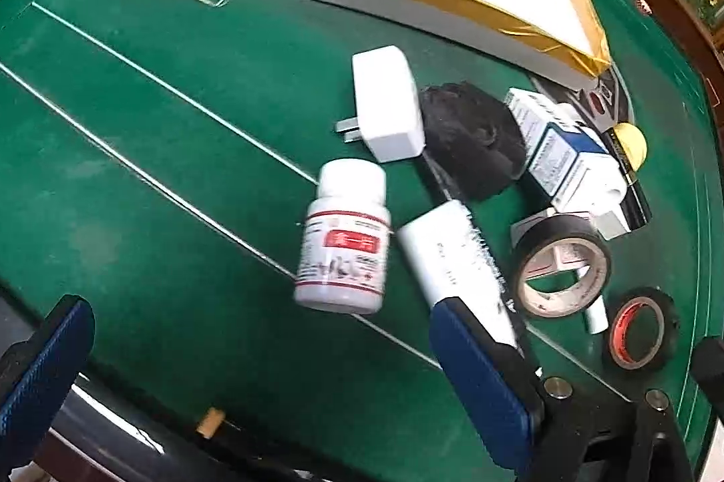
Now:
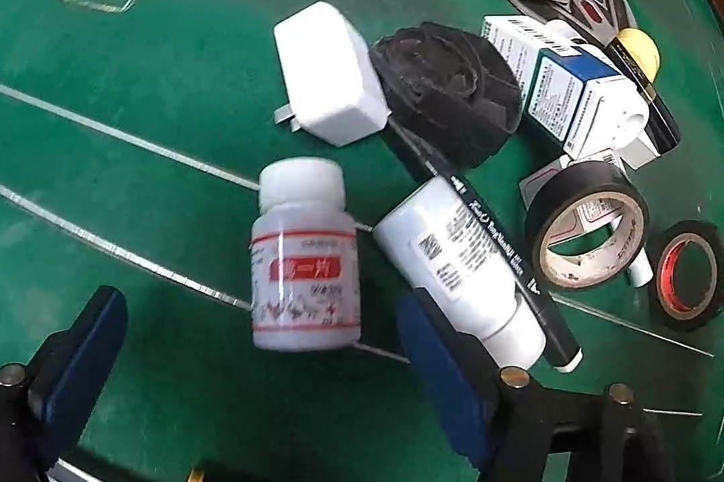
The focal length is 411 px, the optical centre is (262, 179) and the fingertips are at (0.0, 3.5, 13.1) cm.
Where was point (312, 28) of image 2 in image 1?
[384, 65]
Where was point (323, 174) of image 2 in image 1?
[376, 176]
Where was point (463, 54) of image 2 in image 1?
[488, 113]
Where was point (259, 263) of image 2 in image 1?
[316, 232]
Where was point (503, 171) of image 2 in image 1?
[501, 210]
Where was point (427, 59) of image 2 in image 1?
[461, 111]
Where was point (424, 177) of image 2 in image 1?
[439, 201]
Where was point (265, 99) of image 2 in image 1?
[329, 110]
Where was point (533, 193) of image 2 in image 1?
[520, 233]
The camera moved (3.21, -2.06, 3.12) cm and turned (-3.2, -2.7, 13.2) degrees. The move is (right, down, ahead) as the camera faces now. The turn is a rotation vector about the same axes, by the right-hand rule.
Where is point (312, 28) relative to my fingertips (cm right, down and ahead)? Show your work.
Match in image 1: (384, 65)
Lens distortion: small
With the camera's turn undone = (384, 65) rotated by (3.2, 2.7, -13.2) degrees = (375, 10)
Parallax in x = 375 - 312 = 63 px
Pixels from centre = 375 - 262 = 113 px
Depth = (focal length * move right - pixels from centre * move ahead) / parallax = (411 * 3.21 - 113 * 3.12) / 63 = (1319.31 - 352.56) / 63 = 966.75 / 63 = 15.3 cm
Right of the camera ≈ 2.0 cm
Down from the camera ≈ -5.9 cm
Offset = (right, down, depth) - fingertips = (2.0, -5.9, 15.3) - (0.0, 3.5, 13.1) = (2.0, -9.4, 2.2) cm
Is that point where the fingertips would close? no
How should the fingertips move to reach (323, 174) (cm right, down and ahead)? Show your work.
Match in image 1: (376, 176)
Lens distortion: small
With the camera's turn undone = (376, 176) rotated by (3.2, 2.7, -13.2) degrees = (391, 124)
Parallax in x = 391 - 323 = 68 px
Pixels from centre = 391 - 262 = 129 px
Depth = (focal length * move right - pixels from centre * move ahead) / parallax = (411 * 3.21 - 129 * 3.12) / 68 = (1319.31 - 402.48) / 68 = 916.83 / 68 = 13.5 cm
Right of the camera = (x - centre x) * depth / focal length = (323 - 262) * 13.5 / 411 = 2.0 cm
Down from the camera = (y - centre y) * depth / focal length = (174 - 179) * 13.5 / 411 = -0.2 cm
Offset = (right, down, depth) - fingertips = (2.0, -0.2, 13.5) - (0.0, 3.5, 13.1) = (2.0, -3.7, 0.4) cm
Is that point where the fingertips would close? no
